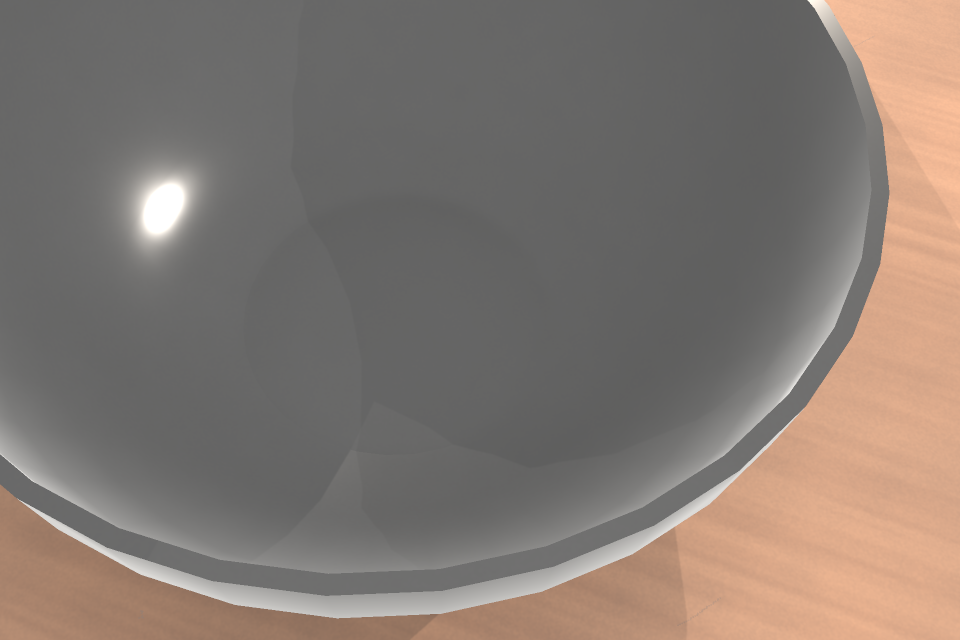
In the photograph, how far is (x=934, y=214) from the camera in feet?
0.890

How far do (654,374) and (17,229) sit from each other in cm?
13.3

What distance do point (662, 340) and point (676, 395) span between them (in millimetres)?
18

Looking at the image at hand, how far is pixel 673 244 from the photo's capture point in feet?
0.788

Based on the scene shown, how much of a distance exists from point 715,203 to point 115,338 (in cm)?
13.1

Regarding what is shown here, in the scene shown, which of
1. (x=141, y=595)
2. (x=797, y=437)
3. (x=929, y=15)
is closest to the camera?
(x=141, y=595)

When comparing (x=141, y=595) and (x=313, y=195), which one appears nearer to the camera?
(x=141, y=595)

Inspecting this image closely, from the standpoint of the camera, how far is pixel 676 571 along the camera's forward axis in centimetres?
22.0

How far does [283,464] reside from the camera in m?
0.224

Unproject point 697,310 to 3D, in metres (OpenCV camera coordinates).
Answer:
(0.046, -0.002, 0.227)

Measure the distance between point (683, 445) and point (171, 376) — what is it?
0.357 ft

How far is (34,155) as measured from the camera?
8.81 inches

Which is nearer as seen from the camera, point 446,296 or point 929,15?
point 446,296

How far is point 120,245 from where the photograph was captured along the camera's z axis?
23.8 cm

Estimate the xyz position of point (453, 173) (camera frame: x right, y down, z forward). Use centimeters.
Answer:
(-0.7, -3.6, 26.7)

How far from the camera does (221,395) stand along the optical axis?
232 millimetres

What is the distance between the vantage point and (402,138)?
27.0 centimetres

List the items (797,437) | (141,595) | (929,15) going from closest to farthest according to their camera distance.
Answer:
(141,595) → (797,437) → (929,15)

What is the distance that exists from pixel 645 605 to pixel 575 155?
10.7 cm

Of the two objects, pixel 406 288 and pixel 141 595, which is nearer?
pixel 141 595

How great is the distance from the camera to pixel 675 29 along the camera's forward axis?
0.240m

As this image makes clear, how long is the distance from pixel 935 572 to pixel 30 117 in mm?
209

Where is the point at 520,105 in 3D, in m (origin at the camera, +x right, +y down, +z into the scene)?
(0.010, -0.053, 0.264)
